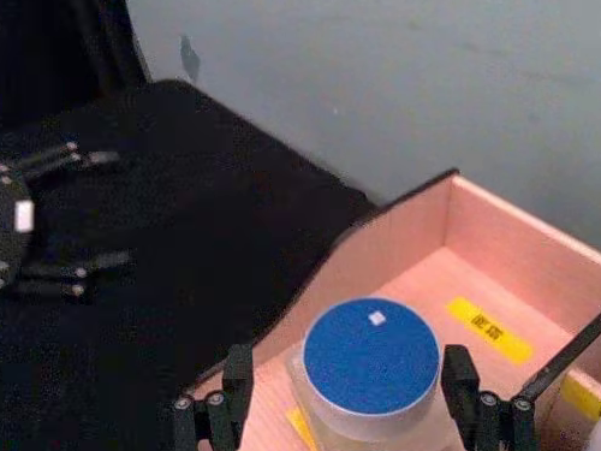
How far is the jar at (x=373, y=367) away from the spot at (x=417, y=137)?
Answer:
approximately 262 millimeters
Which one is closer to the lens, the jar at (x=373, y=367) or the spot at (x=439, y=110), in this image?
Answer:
the jar at (x=373, y=367)
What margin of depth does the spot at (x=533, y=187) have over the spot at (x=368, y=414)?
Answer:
approximately 160 millimeters
